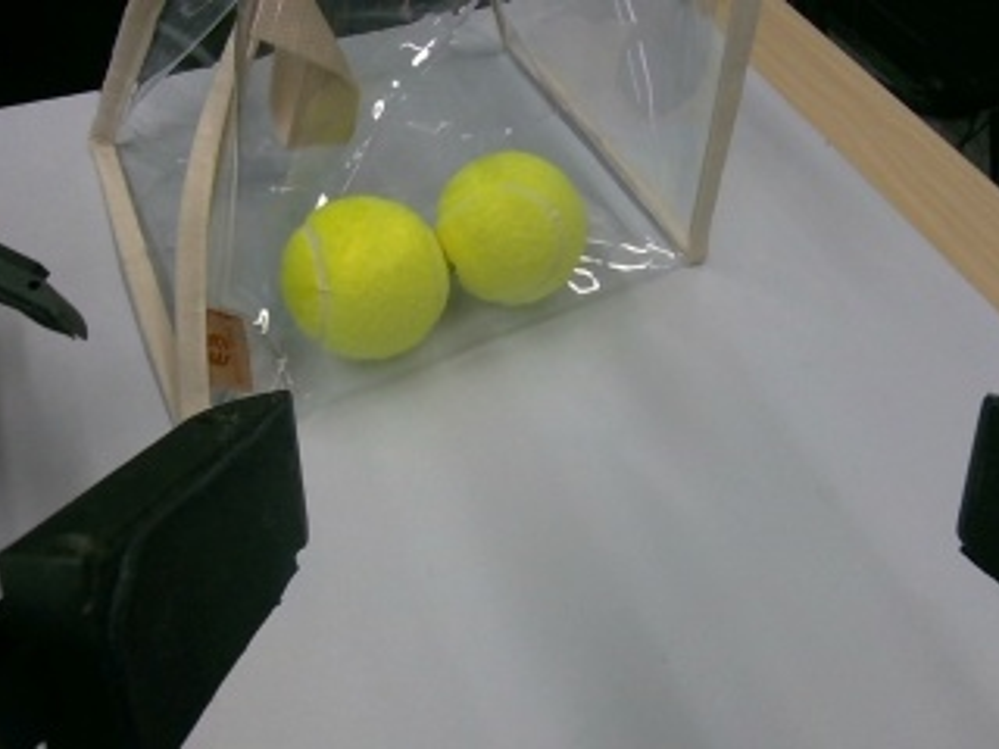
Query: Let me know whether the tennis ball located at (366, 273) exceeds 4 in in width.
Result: nope
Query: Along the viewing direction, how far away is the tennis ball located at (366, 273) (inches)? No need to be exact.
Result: approximately 10 in
